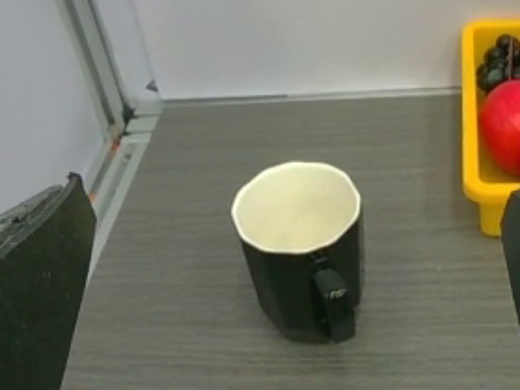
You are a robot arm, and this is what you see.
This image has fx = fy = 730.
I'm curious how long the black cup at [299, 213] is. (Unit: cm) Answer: Somewhere around 12.1 cm.
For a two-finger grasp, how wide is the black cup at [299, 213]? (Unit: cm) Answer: Roughly 7.5 cm.
